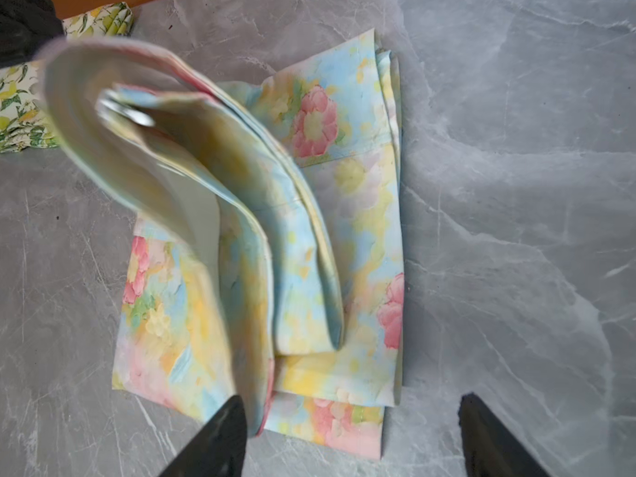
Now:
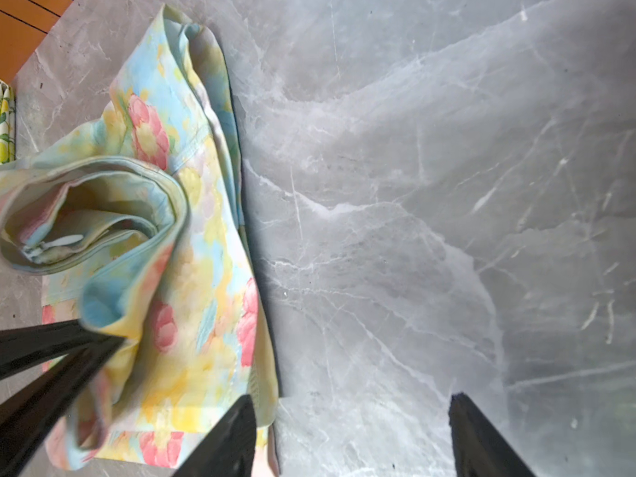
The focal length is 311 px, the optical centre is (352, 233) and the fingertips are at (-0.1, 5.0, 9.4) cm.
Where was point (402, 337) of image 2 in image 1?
[521, 354]
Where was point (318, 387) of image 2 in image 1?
[425, 376]
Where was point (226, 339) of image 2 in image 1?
[362, 318]
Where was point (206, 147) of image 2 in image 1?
[383, 150]
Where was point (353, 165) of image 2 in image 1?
[502, 207]
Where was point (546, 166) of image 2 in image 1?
out of view
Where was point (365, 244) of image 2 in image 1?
[501, 272]
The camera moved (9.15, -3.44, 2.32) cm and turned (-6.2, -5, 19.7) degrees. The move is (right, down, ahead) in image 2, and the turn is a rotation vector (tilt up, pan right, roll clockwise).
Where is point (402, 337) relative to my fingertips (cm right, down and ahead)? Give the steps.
Same point in image 1: (521, 354)
Lens distortion: small
Without the rotation = (521, 354) rotated by (6.2, 5, -19.7) degrees = (579, 253)
Shift in x = 579 − 402 = 177 px
Pixels from centre = 579 − 352 = 227 px
Depth = (focal length × move right − pixels from centre × move ahead) / shift = (311 × 9.15 − 227 × 2.32) / 177 = (2845.65 − 526.64) / 177 = 2319.01 / 177 = 13.1 cm
Right of the camera ≈ 2.1 cm
Down from the camera ≈ 4.1 cm
From the fingertips = (right, down, depth) − fingertips = (2.1, 4.1, 13.1) − (-0.1, 5.0, 9.4) = (2.2, -0.9, 3.7) cm
Between the fingers? no
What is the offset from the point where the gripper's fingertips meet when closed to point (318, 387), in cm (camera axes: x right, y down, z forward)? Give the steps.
Same point in image 1: (425, 376)
Lens distortion: small
Without the rotation = (425, 376) rotated by (6.2, 5, -19.7) degrees = (489, 305)
Shift in x = 489 − 318 = 171 px
Pixels from centre = 489 − 352 = 137 px
Depth = (focal length × move right − pixels from centre × move ahead) / shift = (311 × 9.15 − 137 × 2.32) / 171 = (2845.65 − 317.84) / 171 = 2527.81 / 171 = 14.8 cm
Right of the camera ≈ -1.6 cm
Down from the camera ≈ 6.9 cm
From the fingertips = (right, down, depth) − fingertips = (-1.6, 6.9, 14.8) − (-0.1, 5.0, 9.4) = (-1.5, 1.9, 5.4) cm
Between the fingers? no
